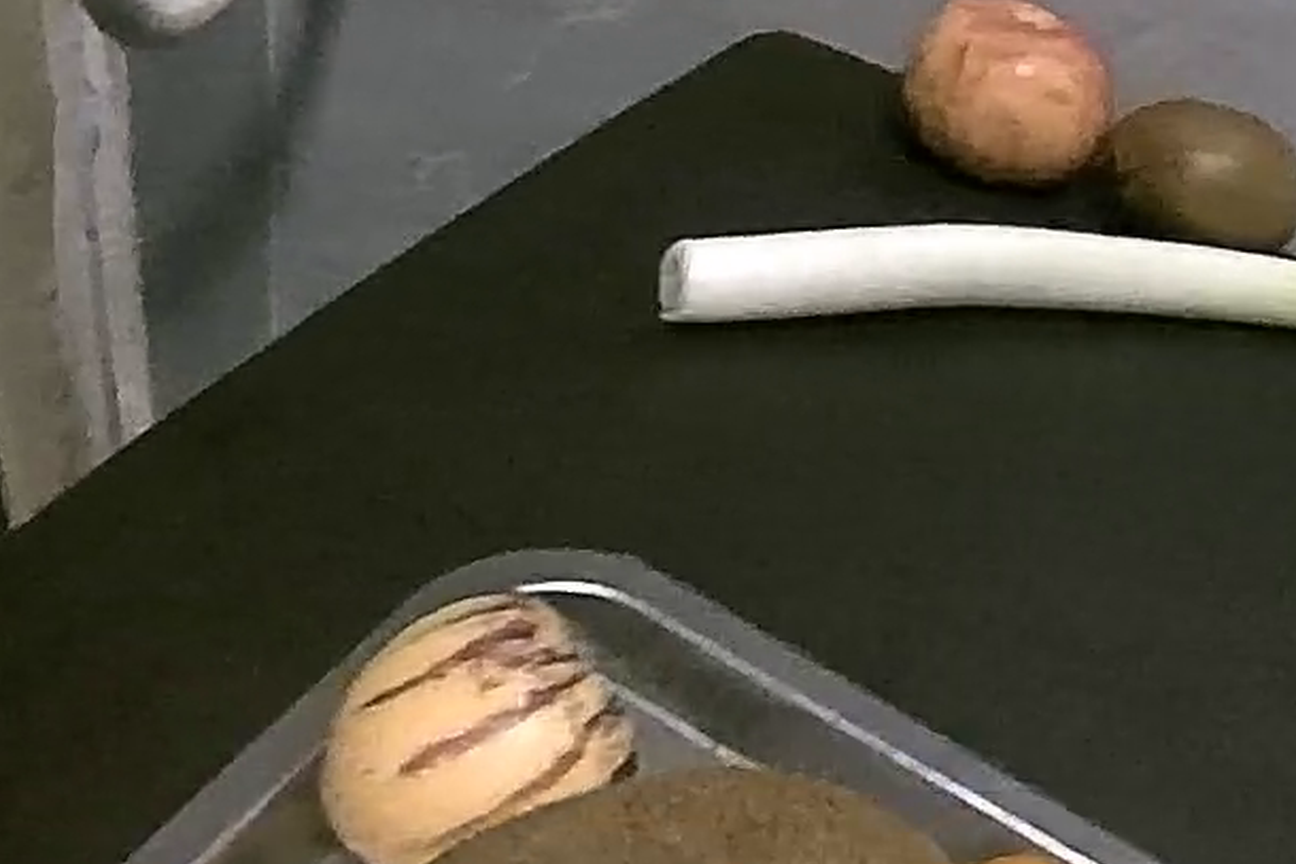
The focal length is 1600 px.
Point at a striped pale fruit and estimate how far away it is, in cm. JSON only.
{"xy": [479, 733], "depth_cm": 25.9}
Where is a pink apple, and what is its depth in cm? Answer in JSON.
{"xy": [1005, 85], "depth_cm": 46.2}
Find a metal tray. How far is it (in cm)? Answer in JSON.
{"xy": [814, 663], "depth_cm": 32.3}
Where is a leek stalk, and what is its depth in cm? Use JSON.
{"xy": [1037, 277], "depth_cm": 42.9}
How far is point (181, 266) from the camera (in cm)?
73.8
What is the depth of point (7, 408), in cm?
74.2
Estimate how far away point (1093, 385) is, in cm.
42.9
